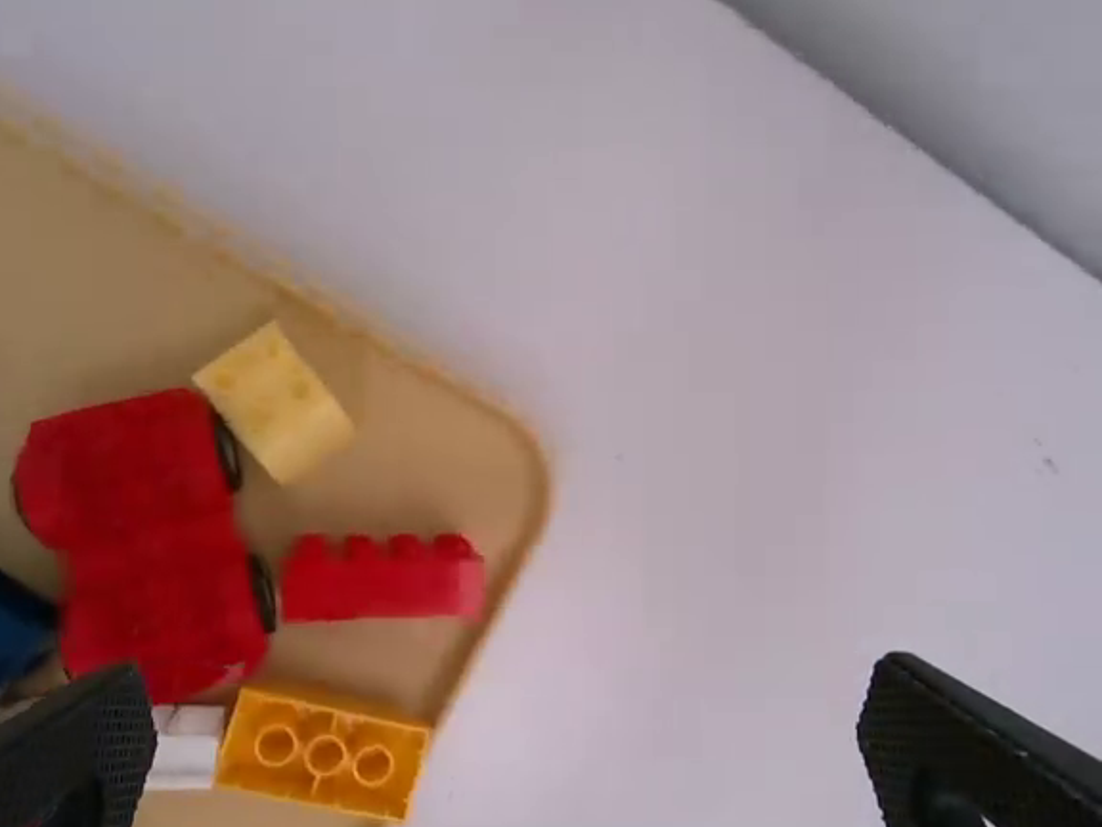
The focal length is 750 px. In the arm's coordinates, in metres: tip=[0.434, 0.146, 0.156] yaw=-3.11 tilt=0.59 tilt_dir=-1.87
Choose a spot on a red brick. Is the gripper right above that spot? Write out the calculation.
Red brick: at (385, 581)
Where the gripper would land: (410, 581)
Error right in the picture ≈ -0.008 m
Error up in the picture ≈ 0.000 m
Picture right, in the arm's axes = (cos(yaw), sin(yaw)) = (cos(-3.11), sin(-3.11)) = (-1.000, -0.032)
Picture up, in the arm's axes = (-sin(yaw), cos(yaw)) = (0.032, -1.000)
Move = error right * picture right + error up * picture up = -0.008 * (-1.000, -0.032) + 0.000 * (0.032, -1.000) = (0.008, 0.000) m
Target = tip + move = (0.434, 0.146) + (0.008, 0.000) = (0.442, 0.146) m
Length of the move = sqrt(0.008^2 + 0.000^2) = 0.008 m
Lined up (within 0.02 m)? 0.008 < 0.02, so yes
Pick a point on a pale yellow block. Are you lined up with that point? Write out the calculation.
Pale yellow block: at (274, 401)
Where the gripper would land: (410, 581)
Error right in the picture ≈ -0.045 m
Error up in the picture ≈ 0.059 m
Picture right, in the arm's axes = (cos(yaw), sin(yaw)) = (cos(-3.11), sin(-3.11)) = (-1.000, -0.032)
Picture up, in the arm's axes = (-sin(yaw), cos(yaw)) = (0.032, -1.000)
Move = error right * picture right + error up * picture up = -0.045 * (-1.000, -0.032) + 0.059 * (0.032, -1.000) = (0.047, -0.058) m
Target = tip + move = (0.434, 0.146) + (0.047, -0.058) = (0.481, 0.088) m
Length of the move = sqrt(0.047^2 + (-0.058)^2) = 0.075 m
Lined up (within 0.02 m)? 0.075 >= 0.02, so no
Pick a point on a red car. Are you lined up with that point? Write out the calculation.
Red car: at (146, 540)
Where the gripper would land: (410, 581)
Error right in the picture ≈ -0.081 m
Error up in the picture ≈ 0.015 m
Picture right, in the arm's axes = (cos(yaw), sin(yaw)) = (cos(-3.11), sin(-3.11)) = (-1.000, -0.032)
Picture up, in the arm's axes = (-sin(yaw), cos(yaw)) = (0.032, -1.000)
Move = error right * picture right + error up * picture up = -0.081 * (-1.000, -0.032) + 0.015 * (0.032, -1.000) = (0.081, -0.012) m
Target = tip + move = (0.434, 0.146) + (0.081, -0.012) = (0.515, 0.134) m
Length of the move = sqrt(0.081^2 + (-0.012)^2) = 0.082 m
Lined up (within 0.02 m)? 0.082 >= 0.02, so no
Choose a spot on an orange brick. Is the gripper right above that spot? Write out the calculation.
Orange brick: at (324, 753)
Where the gripper would land: (410, 581)
Error right in the picture ≈ -0.028 m
Error up in the picture ≈ -0.056 m
Picture right, in the arm's axes = (cos(yaw), sin(yaw)) = (cos(-3.11), sin(-3.11)) = (-1.000, -0.032)
Picture up, in the arm's axes = (-sin(yaw), cos(yaw)) = (0.032, -1.000)
Move = error right * picture right + error up * picture up = -0.028 * (-1.000, -0.032) + (-0.056) * (0.032, -1.000) = (0.026, 0.057) m
Target = tip + move = (0.434, 0.146) + (0.026, 0.057) = (0.460, 0.203) m
Length of the move = sqrt(0.026^2 + 0.057^2) = 0.063 m
Lined up (within 0.02 m)? 0.063 >= 0.02, so no
